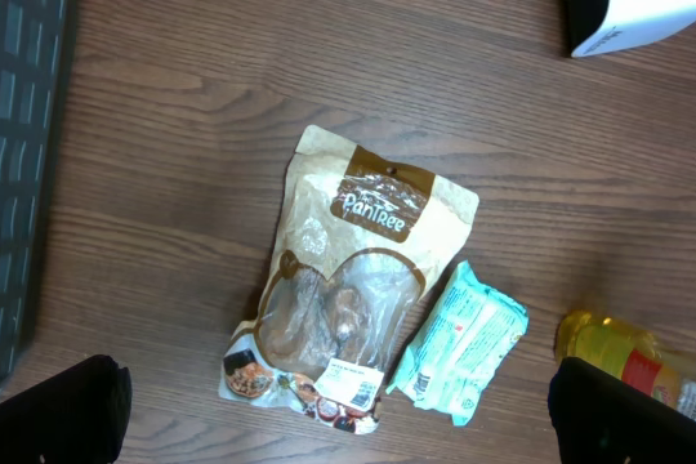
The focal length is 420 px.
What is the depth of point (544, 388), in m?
0.38
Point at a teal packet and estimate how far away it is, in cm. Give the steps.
Pixel: (471, 333)
Edge pixels: (424, 407), (496, 290)
Span in the image = √((496 - 424)² + (407 - 290)²) = 137 px
True span ≈ 11.6 cm
Distance from the camera = focal length × true span / span in the image = 420 × 11.6 / 137 = 35.6 cm
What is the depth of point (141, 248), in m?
0.34
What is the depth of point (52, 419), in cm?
7.1
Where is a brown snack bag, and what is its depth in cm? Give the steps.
Pixel: (377, 217)
Edge pixels: (305, 414), (391, 163)
Span in the image = √((391 - 305)² + (414 - 163)²) = 265 px
True span ≈ 21.5 cm
Distance from the camera = focal length × true span / span in the image = 420 × 21.5 / 265 = 34.1 cm
